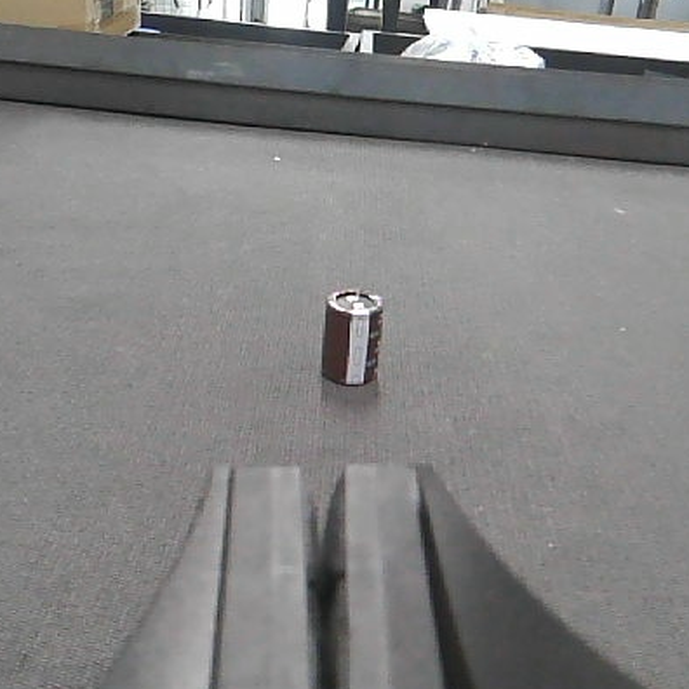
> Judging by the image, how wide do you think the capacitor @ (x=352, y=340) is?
The span of the capacitor @ (x=352, y=340) from edge to edge is 0.030 meters.
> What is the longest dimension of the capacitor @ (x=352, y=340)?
Tip to tip, the capacitor @ (x=352, y=340) measures about 0.050 meters.
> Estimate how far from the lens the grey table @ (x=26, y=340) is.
The distance between the lens and the grey table @ (x=26, y=340) is 0.469 meters.
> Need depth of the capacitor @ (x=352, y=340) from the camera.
The camera sees the capacitor @ (x=352, y=340) at a depth of 0.436 meters.
